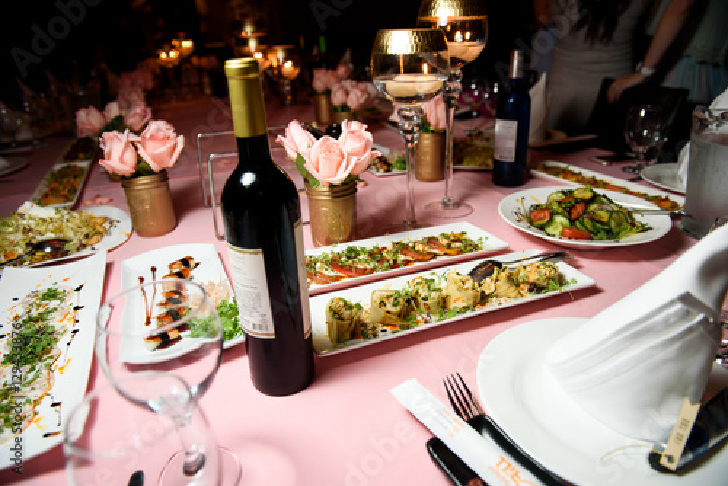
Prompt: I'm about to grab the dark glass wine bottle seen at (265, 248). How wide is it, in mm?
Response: 65 mm.

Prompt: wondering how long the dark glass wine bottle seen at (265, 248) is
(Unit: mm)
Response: 299 mm.

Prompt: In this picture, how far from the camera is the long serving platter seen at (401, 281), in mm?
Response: 702 mm.

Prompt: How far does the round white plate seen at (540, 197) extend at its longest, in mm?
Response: 273 mm.

